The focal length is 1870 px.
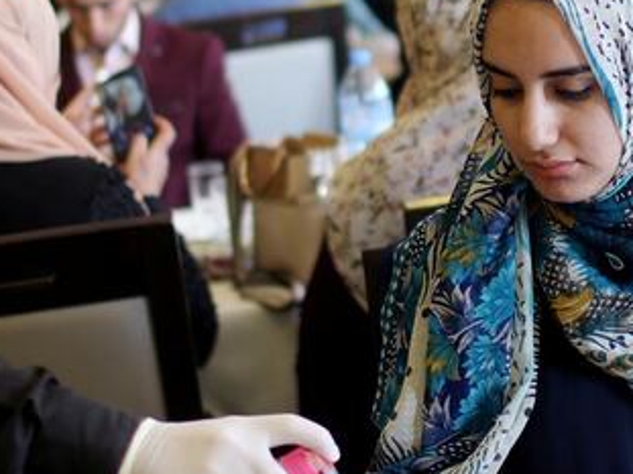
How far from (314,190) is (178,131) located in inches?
49.7

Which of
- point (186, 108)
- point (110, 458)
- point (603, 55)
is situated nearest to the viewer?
point (110, 458)

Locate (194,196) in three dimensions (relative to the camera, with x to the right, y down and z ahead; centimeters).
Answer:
(-25, -8, 379)

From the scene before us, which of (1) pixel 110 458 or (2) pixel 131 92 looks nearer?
(1) pixel 110 458

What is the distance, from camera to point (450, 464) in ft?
6.22

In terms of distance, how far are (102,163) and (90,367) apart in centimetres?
60

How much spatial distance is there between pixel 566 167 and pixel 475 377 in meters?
0.23

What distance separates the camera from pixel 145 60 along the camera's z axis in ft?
13.9

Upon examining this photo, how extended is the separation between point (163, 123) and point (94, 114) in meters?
0.14

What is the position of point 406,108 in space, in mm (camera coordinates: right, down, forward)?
(136, -196, 2885)

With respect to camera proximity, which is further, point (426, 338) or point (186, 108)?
point (186, 108)

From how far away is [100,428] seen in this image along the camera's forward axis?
141cm

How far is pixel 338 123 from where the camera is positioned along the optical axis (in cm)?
458

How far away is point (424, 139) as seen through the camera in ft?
8.64

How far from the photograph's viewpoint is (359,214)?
260cm

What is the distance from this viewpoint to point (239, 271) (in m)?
3.15

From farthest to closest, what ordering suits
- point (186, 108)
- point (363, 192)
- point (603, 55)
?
1. point (186, 108)
2. point (363, 192)
3. point (603, 55)

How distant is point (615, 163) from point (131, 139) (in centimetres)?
181

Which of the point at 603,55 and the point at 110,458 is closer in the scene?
the point at 110,458

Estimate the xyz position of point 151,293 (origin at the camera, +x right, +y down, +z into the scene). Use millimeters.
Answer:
(-206, 71, 2334)

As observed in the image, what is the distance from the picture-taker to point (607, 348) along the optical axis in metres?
1.81

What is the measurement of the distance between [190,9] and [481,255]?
3438 mm

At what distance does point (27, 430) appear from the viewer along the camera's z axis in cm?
141
